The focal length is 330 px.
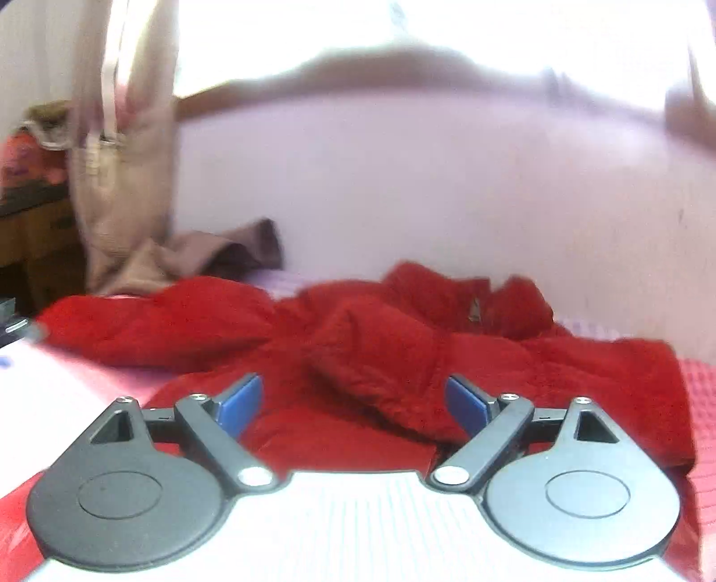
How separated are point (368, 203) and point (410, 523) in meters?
0.454

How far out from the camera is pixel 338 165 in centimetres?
45.8

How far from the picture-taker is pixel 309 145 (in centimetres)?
46.5

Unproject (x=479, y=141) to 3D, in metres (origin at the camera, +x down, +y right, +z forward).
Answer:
(-0.204, 0.149, 0.365)

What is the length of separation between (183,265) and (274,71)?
0.344 metres

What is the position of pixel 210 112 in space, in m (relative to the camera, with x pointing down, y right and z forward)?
(-0.359, -0.281, 0.506)

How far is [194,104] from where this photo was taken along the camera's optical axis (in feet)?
1.684

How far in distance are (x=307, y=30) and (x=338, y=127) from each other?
23.2cm

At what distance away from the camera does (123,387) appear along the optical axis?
0.258 meters

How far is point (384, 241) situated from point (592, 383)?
33.6cm

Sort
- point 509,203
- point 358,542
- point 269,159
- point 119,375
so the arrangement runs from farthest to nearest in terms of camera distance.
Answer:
point 269,159, point 509,203, point 119,375, point 358,542

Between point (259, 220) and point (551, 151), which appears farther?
point (259, 220)

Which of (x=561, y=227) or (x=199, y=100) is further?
(x=199, y=100)

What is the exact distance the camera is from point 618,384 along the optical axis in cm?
20.7

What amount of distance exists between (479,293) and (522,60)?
31.1cm

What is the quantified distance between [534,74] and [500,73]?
45 millimetres

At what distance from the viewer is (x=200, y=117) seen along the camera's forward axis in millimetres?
517

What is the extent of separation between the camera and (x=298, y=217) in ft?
1.687

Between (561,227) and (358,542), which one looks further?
(561,227)

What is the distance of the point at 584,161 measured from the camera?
0.312 metres

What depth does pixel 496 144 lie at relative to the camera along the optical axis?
14.03 inches

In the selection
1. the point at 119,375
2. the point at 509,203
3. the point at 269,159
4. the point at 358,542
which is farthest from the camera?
the point at 269,159

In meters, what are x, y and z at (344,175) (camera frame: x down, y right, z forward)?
(-0.186, -0.022, 0.461)
